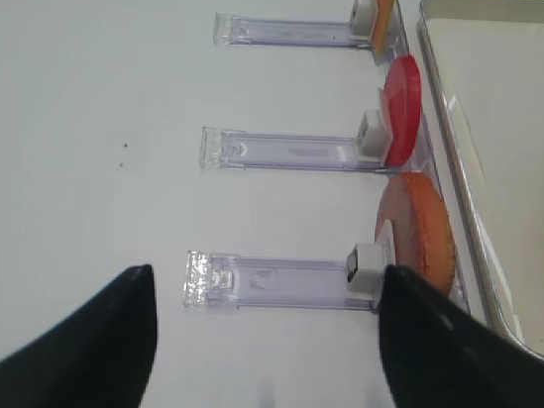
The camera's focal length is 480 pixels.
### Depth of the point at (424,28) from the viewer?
19.0 in.

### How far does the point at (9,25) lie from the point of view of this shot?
19.7 in.

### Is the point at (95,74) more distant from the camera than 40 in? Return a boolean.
False

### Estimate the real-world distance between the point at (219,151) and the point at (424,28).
9.8 in.

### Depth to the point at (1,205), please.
15.0 in.

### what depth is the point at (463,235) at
14.2 in.

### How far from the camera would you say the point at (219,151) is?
16.1 in.

